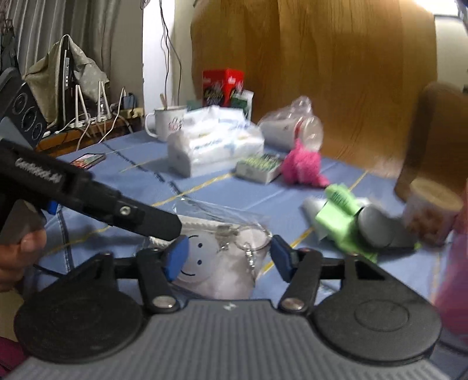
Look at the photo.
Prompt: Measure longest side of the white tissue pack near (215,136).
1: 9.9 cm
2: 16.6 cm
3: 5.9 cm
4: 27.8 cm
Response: 2: 16.6 cm

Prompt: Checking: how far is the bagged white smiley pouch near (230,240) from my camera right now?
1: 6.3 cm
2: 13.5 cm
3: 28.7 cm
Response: 2: 13.5 cm

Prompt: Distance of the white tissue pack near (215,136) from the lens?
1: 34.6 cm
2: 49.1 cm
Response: 1: 34.6 cm

